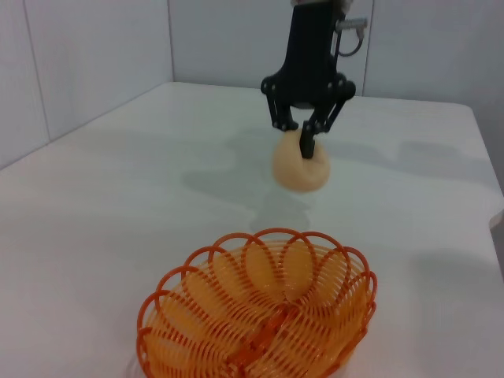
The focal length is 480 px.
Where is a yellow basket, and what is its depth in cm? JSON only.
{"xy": [279, 307], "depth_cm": 36.6}
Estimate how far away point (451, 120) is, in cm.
78.1
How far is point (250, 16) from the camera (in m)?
0.88
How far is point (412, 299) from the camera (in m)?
0.39
